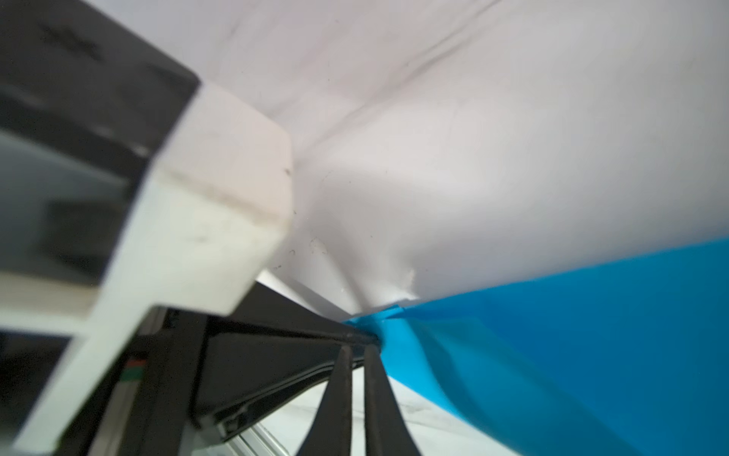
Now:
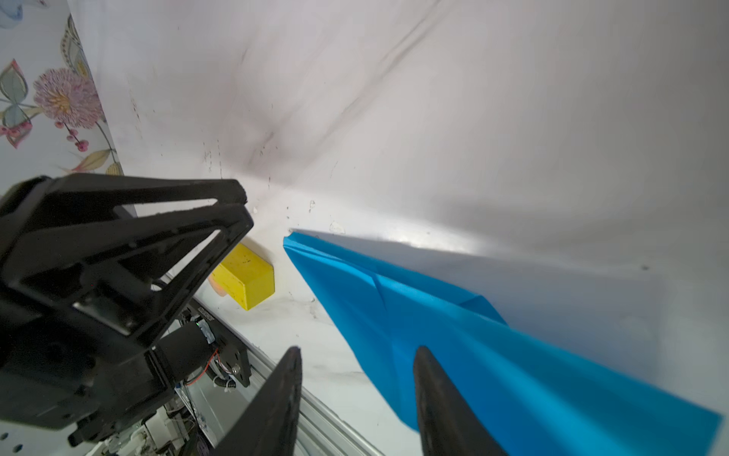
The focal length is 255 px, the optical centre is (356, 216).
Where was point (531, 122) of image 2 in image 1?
[568, 168]
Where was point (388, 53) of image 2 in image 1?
[410, 60]
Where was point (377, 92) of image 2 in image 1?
[390, 102]
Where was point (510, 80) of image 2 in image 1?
[550, 118]
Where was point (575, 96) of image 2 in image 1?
[624, 149]
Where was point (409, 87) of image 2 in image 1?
[430, 104]
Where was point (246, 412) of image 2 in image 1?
on the gripper
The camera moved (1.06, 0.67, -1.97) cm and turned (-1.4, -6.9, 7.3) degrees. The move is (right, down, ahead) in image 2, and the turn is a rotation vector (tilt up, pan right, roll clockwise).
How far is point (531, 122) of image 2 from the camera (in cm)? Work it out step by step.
Match in image 1: (568, 168)
Lens distortion: small
With the camera's turn undone = (568, 168) rotated by (1.4, 6.9, -7.3) degrees = (618, 123)
Shift in x = 618 - 531 = 87 px
Pixels from centre = 618 - 356 = 262 px
Depth = (focal length * move right - pixels from centre * move ahead) / shift = (255 * 1.06 - 262 * (-1.97)) / 87 = (270.3 - (-516.14)) / 87 = 786.44 / 87 = 9.0 cm
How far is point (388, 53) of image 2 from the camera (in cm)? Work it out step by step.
Match in image 1: (410, 60)
Lens distortion: small, but non-square pixels can throw off triangulation
Depth: about 11.3 cm
